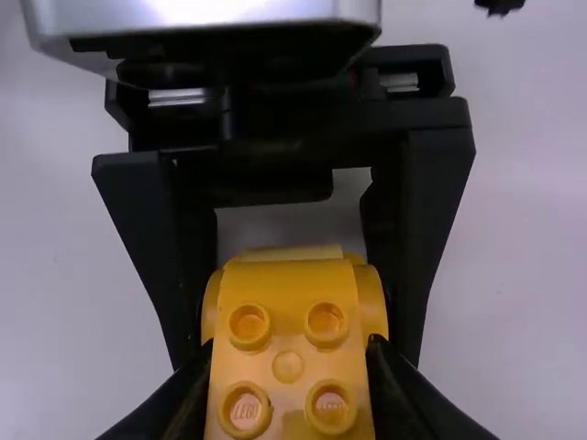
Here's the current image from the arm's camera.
1. up or down in the cam view to aim at the yellow block at (290, 321)
Up
2. Compute the depth of the yellow block at (290, 321) in camera coordinates.
Around 8.2 centimetres
